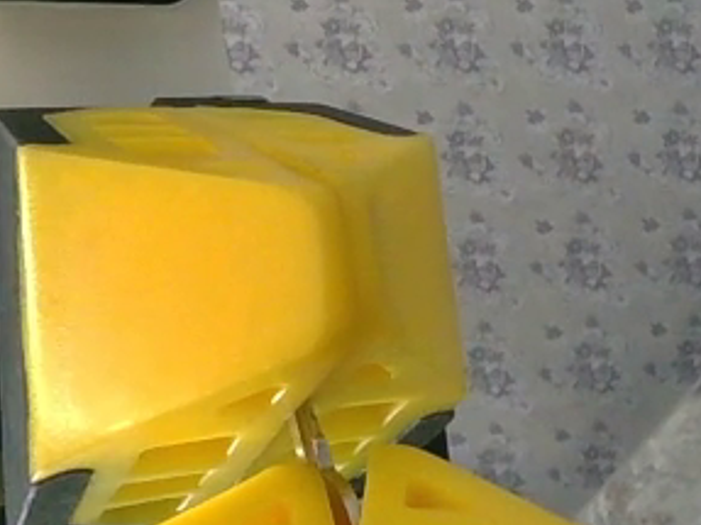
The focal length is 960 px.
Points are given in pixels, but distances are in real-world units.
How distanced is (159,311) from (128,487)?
30mm

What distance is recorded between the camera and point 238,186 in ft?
0.290

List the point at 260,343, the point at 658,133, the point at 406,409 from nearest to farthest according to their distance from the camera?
the point at 260,343 < the point at 406,409 < the point at 658,133

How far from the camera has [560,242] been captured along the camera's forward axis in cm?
76.5

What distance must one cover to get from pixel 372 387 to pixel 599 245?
2.290 ft

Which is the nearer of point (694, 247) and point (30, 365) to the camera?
point (30, 365)

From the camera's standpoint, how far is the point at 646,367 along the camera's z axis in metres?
0.793

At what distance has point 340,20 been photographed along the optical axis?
0.712m

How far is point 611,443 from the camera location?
31.66 inches

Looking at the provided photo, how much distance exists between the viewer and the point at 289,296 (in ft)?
0.283

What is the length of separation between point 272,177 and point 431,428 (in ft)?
0.150

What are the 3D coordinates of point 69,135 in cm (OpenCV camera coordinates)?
(-3.2, -1.5, 10.8)

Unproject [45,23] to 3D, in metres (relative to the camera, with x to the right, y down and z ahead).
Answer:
(-0.053, -0.041, 0.160)

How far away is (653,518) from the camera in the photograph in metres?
0.662

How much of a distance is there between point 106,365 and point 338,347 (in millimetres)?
23

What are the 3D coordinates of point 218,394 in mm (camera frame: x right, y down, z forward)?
(-12, 12, 89)

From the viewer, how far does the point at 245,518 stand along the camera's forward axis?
0.081 m

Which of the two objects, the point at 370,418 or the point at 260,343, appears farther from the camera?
the point at 370,418

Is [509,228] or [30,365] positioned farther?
[509,228]

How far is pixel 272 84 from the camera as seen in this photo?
717 millimetres

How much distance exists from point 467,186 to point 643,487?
25.0 centimetres

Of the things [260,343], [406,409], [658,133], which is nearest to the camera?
[260,343]

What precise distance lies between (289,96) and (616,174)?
26.7 centimetres
